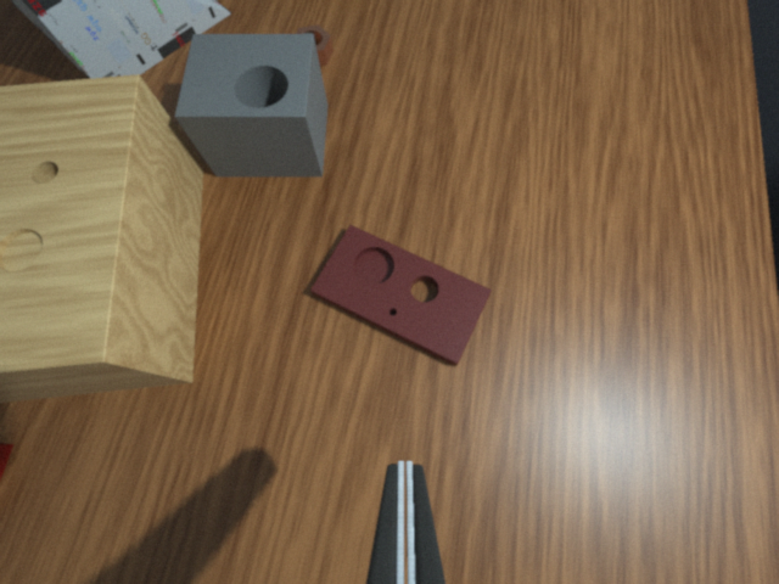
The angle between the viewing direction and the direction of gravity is 19 degrees.
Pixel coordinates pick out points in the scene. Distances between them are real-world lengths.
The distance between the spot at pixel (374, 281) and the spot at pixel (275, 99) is 0.13 meters.
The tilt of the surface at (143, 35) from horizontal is 90 degrees.
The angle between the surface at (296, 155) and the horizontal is 90 degrees.
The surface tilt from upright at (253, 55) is 90 degrees.
